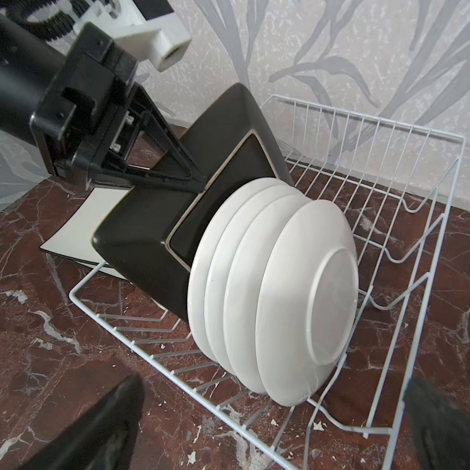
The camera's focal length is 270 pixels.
### Tell me the distance between the camera and the black square plate at (147, 240).
[A] 4.4 cm [B] 9.2 cm [C] 19.2 cm [D] 2.1 cm
[C]

### What's the left-right separation from the fingertips to the black square plate at (147, 240)?
[A] 8.6 cm to the right [B] 8.6 cm to the left
[B]

